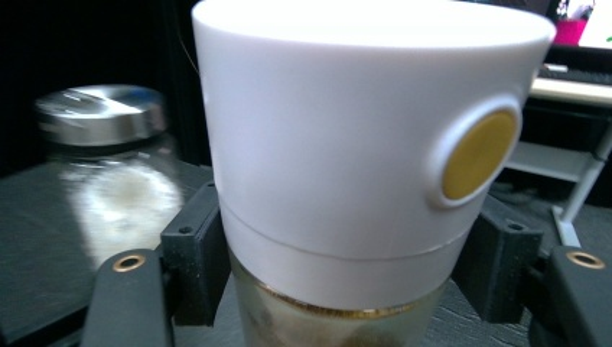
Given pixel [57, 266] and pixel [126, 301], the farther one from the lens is pixel [57, 266].
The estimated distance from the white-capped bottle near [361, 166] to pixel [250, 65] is 2.4 cm.
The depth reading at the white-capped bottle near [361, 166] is 5.1 cm.
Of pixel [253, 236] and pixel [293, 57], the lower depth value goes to pixel [293, 57].
